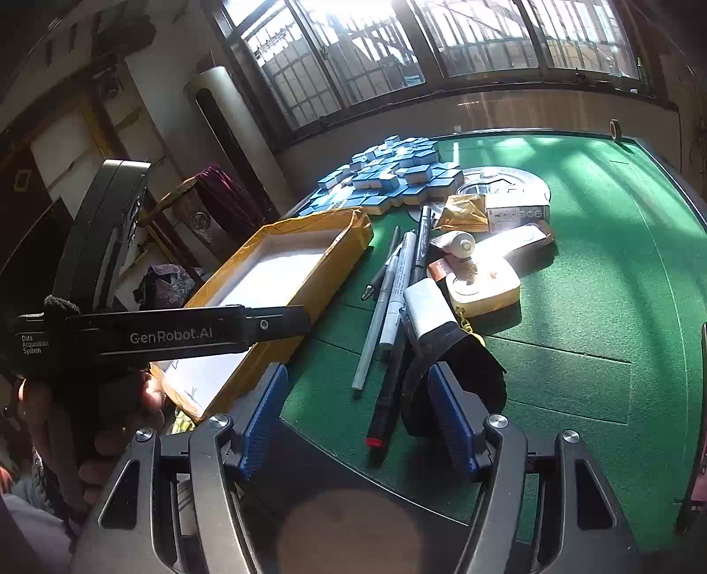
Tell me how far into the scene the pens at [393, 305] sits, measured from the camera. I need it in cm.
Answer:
~22.7 centimetres
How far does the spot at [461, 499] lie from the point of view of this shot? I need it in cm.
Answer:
~11.4 centimetres
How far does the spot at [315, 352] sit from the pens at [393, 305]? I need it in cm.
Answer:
~8.4 centimetres
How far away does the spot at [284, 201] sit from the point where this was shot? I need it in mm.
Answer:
~1892 millimetres
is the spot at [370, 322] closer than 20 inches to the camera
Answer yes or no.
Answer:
Yes
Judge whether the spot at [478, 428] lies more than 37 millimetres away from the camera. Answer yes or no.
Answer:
Yes
